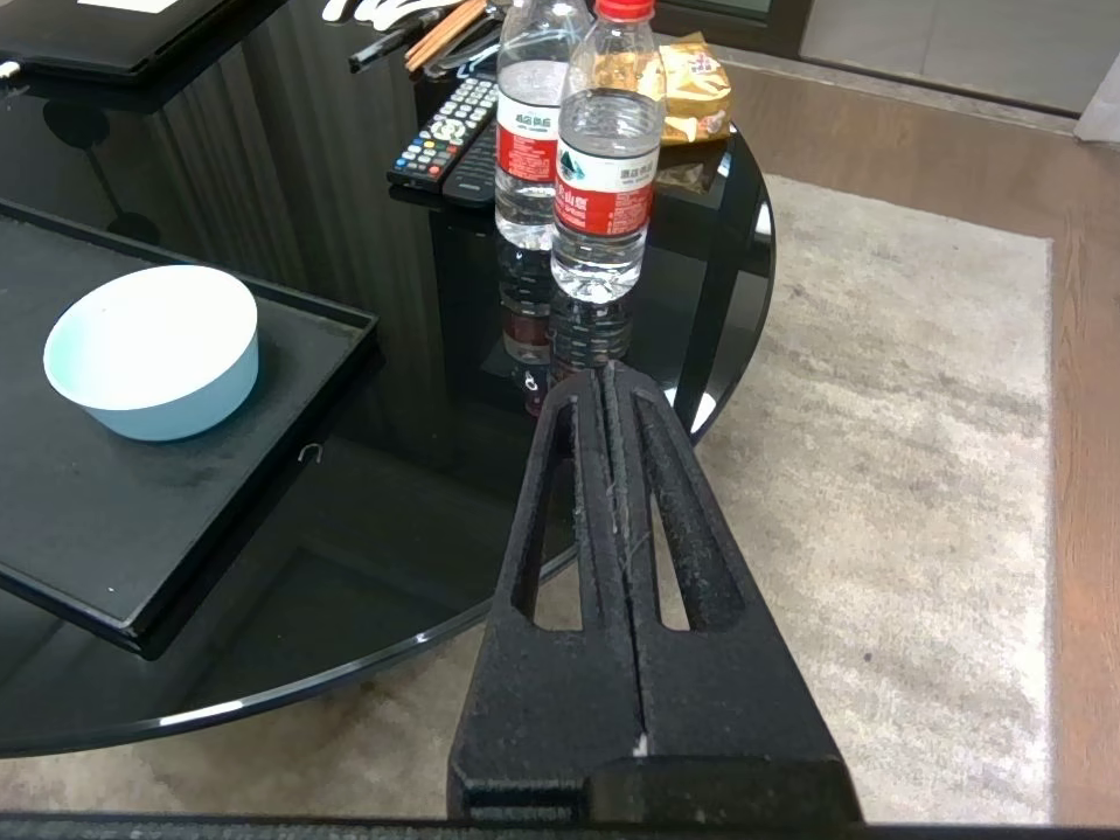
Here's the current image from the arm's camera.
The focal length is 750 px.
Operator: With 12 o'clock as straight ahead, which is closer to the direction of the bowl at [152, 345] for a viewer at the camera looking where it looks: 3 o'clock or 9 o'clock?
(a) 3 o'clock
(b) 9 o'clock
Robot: b
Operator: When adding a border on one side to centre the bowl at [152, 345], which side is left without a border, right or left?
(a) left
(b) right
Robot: b
